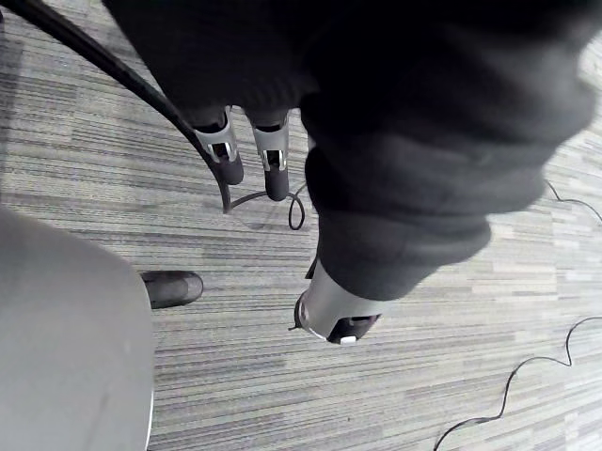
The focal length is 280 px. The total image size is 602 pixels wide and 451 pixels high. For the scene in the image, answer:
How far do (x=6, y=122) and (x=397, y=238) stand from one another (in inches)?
30.03

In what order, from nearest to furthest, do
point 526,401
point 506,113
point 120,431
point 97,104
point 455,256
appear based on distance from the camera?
point 506,113 < point 455,256 < point 120,431 < point 97,104 < point 526,401

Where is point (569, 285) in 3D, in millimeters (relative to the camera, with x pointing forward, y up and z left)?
(1131, -195, -1038)

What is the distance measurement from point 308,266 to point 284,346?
0.200 m

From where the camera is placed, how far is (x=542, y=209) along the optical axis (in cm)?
109.7

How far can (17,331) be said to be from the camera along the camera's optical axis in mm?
102

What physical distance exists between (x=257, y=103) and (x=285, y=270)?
626 millimetres

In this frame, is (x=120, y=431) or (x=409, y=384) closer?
(x=120, y=431)

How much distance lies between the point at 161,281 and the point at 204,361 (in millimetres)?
198

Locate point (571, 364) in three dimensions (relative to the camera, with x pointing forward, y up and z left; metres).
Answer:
(1.100, -0.496, -1.021)

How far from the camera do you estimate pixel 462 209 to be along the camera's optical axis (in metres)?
0.068

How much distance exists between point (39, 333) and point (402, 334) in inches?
32.86

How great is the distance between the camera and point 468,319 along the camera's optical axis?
0.913 meters

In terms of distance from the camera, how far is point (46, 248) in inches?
4.85

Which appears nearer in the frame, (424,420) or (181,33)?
(181,33)

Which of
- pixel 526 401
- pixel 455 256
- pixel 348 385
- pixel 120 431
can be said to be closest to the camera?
pixel 455 256

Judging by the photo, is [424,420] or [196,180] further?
[424,420]

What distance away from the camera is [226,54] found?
0.069 metres

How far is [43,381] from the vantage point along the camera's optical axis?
10.3 centimetres

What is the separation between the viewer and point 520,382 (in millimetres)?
980

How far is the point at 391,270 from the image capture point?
3.55 inches

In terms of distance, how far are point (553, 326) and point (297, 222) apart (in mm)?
1079

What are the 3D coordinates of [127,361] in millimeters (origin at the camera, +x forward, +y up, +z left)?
(126, -55, 80)
